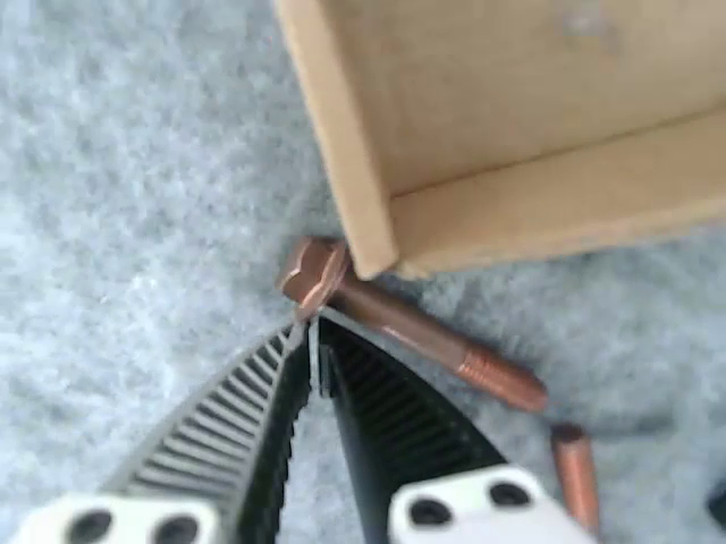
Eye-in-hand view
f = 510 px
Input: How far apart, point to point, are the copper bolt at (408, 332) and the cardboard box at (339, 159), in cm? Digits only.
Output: 6.2
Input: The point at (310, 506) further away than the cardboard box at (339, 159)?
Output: yes
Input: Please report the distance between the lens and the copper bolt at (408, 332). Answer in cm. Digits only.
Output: 12.2
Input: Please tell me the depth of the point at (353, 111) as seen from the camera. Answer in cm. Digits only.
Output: 6.9
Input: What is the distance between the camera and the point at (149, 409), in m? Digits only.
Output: 0.136
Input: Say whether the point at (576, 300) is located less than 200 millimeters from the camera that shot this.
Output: yes
